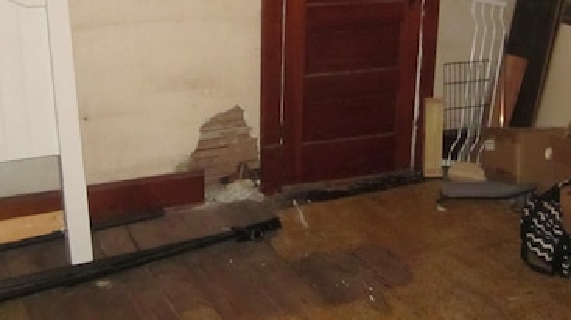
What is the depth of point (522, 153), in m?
3.420
